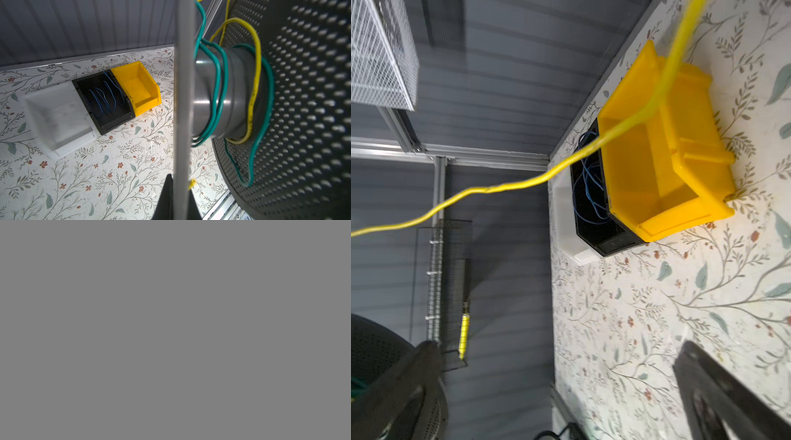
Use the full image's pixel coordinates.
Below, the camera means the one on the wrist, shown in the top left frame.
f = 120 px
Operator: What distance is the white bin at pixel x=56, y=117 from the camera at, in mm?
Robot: About 395 mm.
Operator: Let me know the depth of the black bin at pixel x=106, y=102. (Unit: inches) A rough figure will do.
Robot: About 18 in.
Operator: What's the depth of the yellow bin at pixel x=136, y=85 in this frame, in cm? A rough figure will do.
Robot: About 54 cm.
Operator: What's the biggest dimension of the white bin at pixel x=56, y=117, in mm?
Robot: About 184 mm.
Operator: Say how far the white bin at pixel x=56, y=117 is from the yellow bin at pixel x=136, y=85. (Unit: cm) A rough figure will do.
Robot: About 28 cm.
